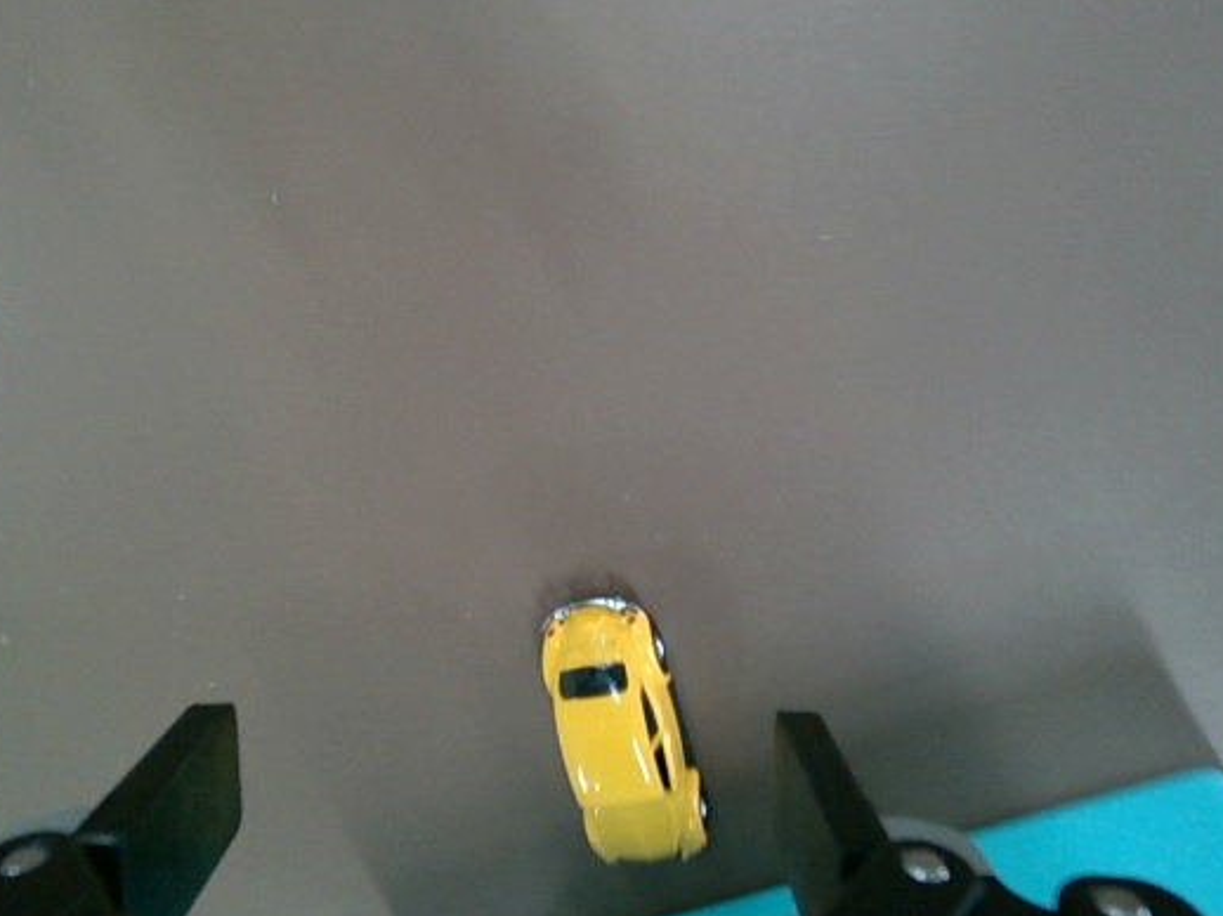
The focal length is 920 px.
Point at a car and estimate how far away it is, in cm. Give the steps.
Location: (624, 730)
Opposite edges: (583, 601), (658, 860)
Apparent size = √((658 − 583)² + (860 − 601)²) = 270 px
Physical size ≈ 10.4 cm
Distance = focal length × physical size ÷ apparent size = 920 × 10.4 ÷ 270 = 35.4 cm
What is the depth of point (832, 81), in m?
0.303
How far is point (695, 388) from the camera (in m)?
0.332
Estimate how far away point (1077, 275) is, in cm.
29.7
